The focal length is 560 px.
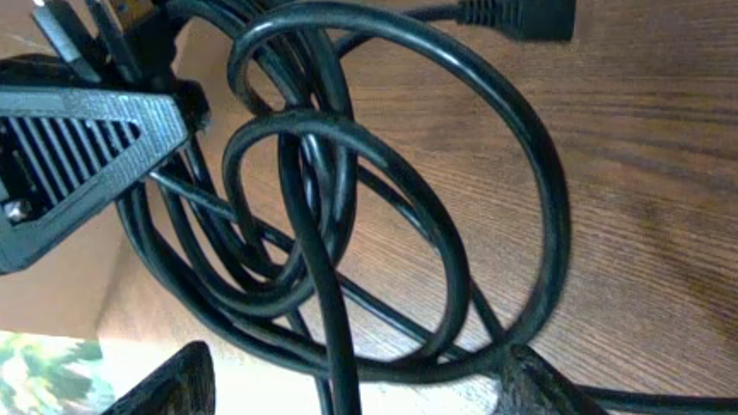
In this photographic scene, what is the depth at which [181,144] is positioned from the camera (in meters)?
0.18

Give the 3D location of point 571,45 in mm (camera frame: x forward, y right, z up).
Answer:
(250, 92, 74)

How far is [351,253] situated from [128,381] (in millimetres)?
457

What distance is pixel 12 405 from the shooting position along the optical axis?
229.6 cm

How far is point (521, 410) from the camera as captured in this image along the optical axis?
0.08 meters

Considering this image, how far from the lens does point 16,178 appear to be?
0.18m

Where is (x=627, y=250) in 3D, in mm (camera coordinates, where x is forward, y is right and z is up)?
(209, 96, -16)

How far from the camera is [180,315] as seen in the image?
0.58 m

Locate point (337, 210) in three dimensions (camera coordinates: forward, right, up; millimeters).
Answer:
(141, -8, -1)

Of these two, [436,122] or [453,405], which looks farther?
[436,122]

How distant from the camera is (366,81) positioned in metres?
0.39

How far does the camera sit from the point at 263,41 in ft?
0.46

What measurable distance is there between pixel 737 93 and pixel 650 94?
3.1 cm

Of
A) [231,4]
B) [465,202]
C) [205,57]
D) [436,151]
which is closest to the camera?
[231,4]

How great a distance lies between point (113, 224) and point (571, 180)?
78.8 centimetres

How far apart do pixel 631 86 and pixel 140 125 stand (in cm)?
18.5

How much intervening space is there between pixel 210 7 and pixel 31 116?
0.07m

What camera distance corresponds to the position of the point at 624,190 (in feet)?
0.71

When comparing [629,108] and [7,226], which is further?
[629,108]

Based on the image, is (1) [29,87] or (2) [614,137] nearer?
(1) [29,87]

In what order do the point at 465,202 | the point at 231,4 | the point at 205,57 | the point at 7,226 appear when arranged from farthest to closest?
the point at 205,57 > the point at 465,202 > the point at 7,226 > the point at 231,4

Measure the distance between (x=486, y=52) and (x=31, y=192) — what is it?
22.3 centimetres

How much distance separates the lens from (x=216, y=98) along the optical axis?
0.65 m
